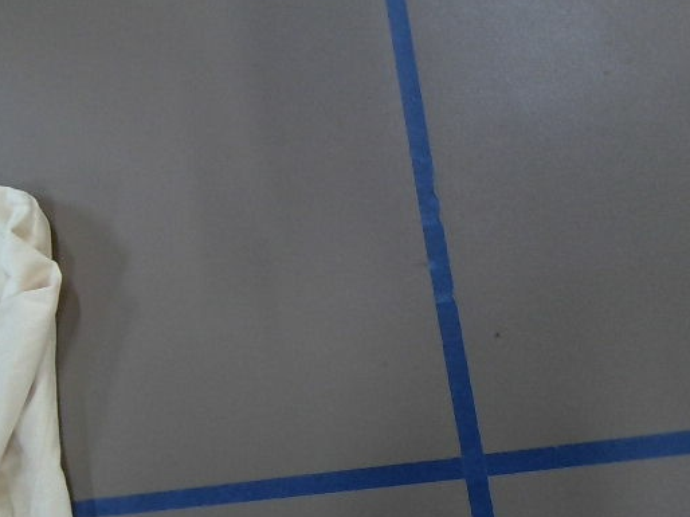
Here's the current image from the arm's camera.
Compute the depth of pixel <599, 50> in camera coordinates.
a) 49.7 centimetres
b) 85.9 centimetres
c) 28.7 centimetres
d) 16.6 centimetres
c
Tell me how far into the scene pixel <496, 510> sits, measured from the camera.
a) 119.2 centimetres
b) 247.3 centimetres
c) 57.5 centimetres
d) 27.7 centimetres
d
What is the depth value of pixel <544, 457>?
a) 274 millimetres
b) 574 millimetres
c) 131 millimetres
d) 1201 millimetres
a
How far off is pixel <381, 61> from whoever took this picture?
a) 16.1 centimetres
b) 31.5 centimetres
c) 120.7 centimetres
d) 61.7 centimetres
b
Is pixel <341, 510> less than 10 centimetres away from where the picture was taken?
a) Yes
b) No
b
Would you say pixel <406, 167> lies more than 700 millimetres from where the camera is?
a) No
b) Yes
a
